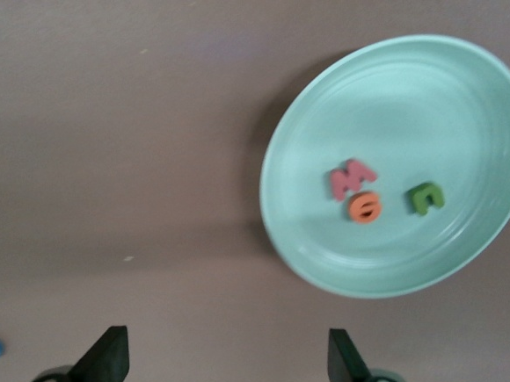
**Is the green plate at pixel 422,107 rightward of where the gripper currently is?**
yes

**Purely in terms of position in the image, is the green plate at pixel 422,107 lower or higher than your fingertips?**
higher

